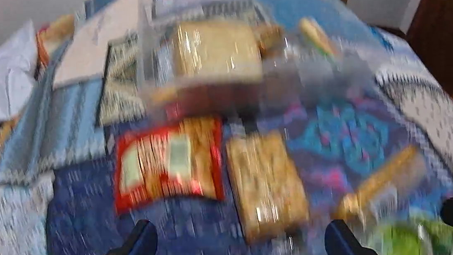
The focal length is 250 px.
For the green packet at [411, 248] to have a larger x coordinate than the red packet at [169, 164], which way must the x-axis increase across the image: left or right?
right
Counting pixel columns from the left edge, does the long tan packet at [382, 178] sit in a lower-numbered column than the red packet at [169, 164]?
no
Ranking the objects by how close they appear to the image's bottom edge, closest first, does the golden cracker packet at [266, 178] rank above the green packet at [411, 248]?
no
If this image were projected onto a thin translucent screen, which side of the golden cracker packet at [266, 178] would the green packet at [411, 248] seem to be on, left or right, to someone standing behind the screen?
left
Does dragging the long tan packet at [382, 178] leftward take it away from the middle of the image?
no
